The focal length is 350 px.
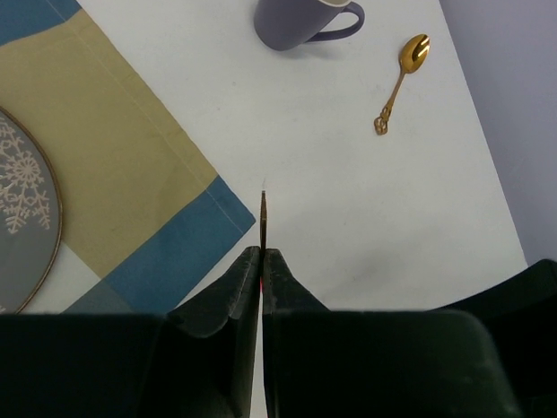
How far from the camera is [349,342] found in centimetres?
3.2

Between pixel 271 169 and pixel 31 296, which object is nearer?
pixel 31 296

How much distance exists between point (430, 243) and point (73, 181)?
45.8cm

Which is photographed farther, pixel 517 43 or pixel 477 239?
pixel 517 43

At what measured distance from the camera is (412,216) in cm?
50.3

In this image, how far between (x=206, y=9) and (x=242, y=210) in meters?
0.232

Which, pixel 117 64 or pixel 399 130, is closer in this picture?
pixel 117 64

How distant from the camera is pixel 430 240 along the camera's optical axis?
51.4 centimetres

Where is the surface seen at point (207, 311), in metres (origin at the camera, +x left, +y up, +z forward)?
(0.016, -0.024, 0.080)

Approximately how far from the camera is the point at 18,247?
25.7cm

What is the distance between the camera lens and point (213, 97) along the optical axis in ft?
1.240

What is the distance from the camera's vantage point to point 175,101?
355 mm

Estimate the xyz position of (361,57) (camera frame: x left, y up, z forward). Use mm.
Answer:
(-122, 221, 514)

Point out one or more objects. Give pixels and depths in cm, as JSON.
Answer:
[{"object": "blue-and-tan placemat", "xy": [109, 148], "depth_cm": 31.0}, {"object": "mug", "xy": [298, 17], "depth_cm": 36.8}, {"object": "dinner table", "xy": [352, 219], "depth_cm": 44.5}, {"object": "snowflake plate", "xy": [20, 210], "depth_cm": 26.3}]

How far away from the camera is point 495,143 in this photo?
2.247 feet

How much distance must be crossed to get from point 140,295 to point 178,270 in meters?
0.040

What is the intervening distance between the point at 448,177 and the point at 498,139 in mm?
211

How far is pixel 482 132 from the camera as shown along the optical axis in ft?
2.115
